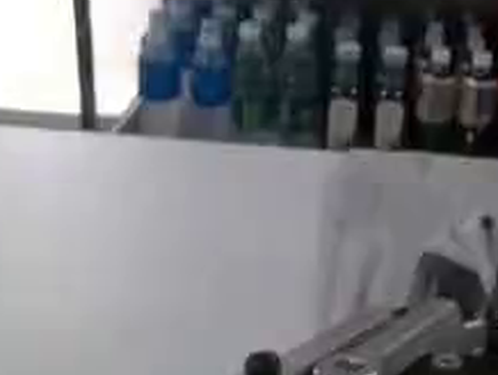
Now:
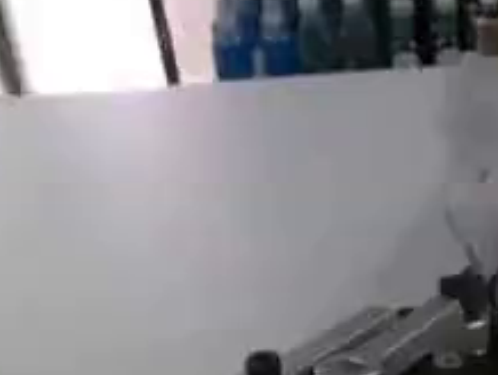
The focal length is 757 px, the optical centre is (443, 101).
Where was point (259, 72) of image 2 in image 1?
[185, 94]
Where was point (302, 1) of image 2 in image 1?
[245, 27]
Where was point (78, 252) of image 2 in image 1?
out of view
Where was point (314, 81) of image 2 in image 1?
[213, 145]
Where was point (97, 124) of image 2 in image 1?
out of view
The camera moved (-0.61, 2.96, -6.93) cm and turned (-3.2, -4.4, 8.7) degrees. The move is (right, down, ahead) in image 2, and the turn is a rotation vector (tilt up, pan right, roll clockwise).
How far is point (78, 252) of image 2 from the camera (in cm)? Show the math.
Match in image 1: out of view, so can't triangulate
Estimated depth: about 33.0 cm
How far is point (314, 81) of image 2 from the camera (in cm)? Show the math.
Match in image 1: (213, 145)
Lens distortion: small
Without the rotation = (213, 145) rotated by (3.2, 4.4, -8.7) degrees = (281, 132)
Disparity in y = 132 - 81 = 51 px
Pixels from centre = 132 - 101 = 31 px
Depth = (focal length * move down - pixels from centre * move ahead) / disparity = (757 * 2.96 - 31 * (-6.93)) / 51 = (2240.72 - (-214.83)) / 51 = 2455.55 / 51 = 48.1 cm
